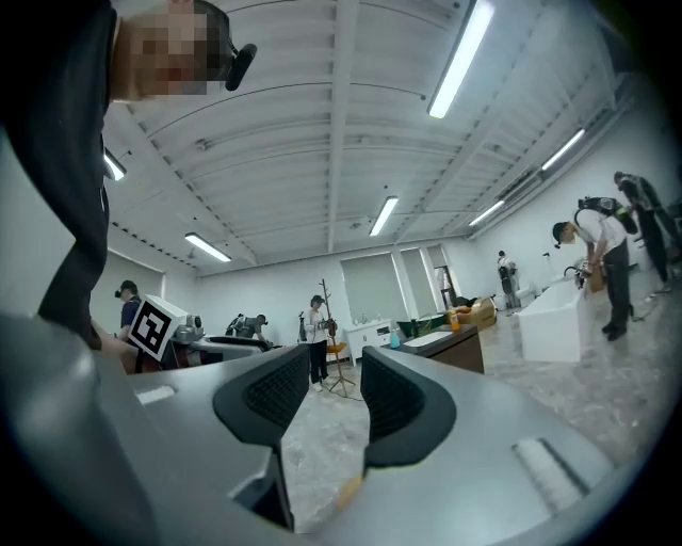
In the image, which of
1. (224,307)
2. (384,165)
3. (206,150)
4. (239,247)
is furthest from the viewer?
(224,307)

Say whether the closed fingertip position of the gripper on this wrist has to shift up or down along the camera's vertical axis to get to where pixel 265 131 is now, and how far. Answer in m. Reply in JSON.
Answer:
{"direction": "up", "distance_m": 1.406}

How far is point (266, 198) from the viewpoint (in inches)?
82.99

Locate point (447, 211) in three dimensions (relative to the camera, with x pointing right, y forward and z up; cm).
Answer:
(257.6, 327.2, 136.4)

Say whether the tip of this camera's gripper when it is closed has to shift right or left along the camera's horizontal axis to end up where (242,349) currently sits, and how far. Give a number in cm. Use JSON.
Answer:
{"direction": "left", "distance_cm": 11.3}

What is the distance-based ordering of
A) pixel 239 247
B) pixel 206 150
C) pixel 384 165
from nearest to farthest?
pixel 206 150 < pixel 384 165 < pixel 239 247

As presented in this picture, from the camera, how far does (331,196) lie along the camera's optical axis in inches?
83.83

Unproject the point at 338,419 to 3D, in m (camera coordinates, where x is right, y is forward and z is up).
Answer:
(0.003, 1.387, -1.647)

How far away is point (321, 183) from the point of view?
6.876ft

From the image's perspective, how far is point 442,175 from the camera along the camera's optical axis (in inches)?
86.55

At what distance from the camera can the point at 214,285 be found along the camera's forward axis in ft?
12.050

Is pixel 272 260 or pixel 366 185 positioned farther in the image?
pixel 272 260

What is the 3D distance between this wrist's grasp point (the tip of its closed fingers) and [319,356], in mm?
2753

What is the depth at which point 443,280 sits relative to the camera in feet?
15.106

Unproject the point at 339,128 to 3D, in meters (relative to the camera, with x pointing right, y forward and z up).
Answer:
(0.013, 1.219, 1.310)

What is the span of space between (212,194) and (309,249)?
249.9 cm

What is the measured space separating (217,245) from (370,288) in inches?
146.24

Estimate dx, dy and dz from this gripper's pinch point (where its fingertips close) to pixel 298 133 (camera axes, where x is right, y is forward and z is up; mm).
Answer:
(-391, 1226, 1433)

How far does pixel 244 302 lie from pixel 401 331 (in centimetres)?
394.4

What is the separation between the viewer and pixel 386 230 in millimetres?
3978

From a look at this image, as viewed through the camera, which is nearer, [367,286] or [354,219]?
[354,219]

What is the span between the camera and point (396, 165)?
197.4 centimetres

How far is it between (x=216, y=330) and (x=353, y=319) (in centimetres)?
348.1

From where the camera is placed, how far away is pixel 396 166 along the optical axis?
6.538ft

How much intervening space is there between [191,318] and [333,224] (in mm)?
2778

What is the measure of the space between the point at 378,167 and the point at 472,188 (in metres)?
2.389

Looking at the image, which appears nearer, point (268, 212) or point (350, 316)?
point (268, 212)
